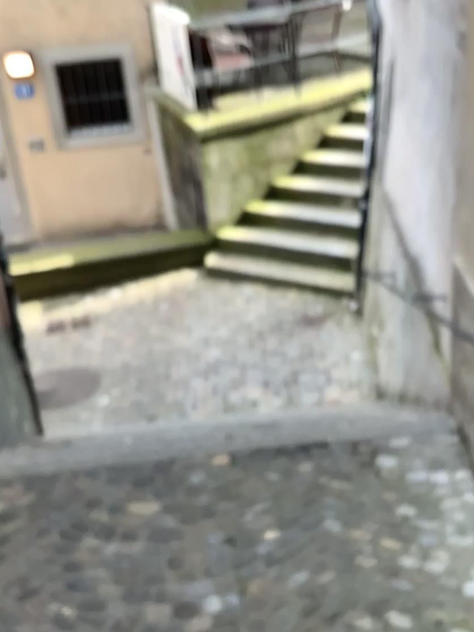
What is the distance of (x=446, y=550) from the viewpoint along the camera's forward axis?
333 cm

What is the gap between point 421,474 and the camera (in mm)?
3793

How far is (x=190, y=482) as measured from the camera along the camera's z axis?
390 cm

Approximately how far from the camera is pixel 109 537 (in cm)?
361

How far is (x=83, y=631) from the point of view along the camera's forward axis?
3.14m

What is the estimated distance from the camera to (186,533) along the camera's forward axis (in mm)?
3589

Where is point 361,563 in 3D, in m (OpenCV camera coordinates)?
(0.45, 0.89, 3.32)

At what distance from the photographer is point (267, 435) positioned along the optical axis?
4158mm

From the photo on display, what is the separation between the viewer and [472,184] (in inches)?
140

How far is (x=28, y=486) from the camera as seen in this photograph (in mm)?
3992
